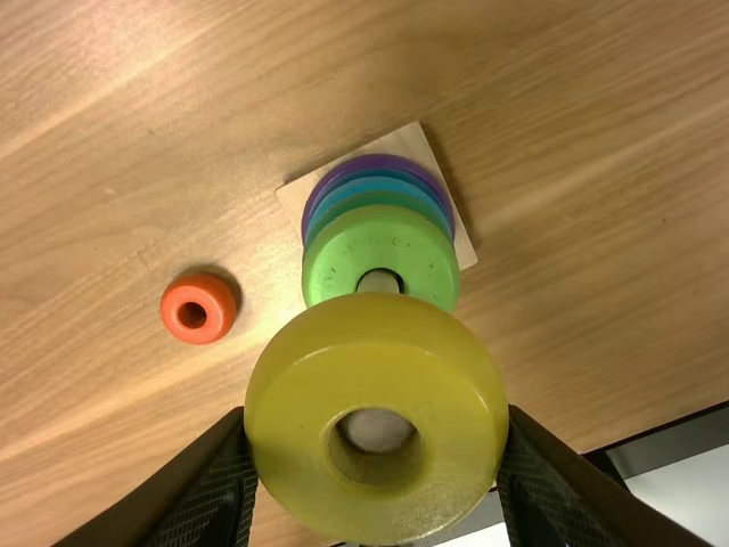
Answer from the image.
From the camera, how far is point (283, 91)? 239 mm.
How far is point (595, 350) away from point (647, 92)? 155 mm.
Can you estimate how far point (422, 486) is from point (283, 91)? 218 mm.
Along the viewing direction, how far away is point (419, 198)? 178 mm.
Determine the distance from point (419, 198) to point (156, 391). 233 mm.
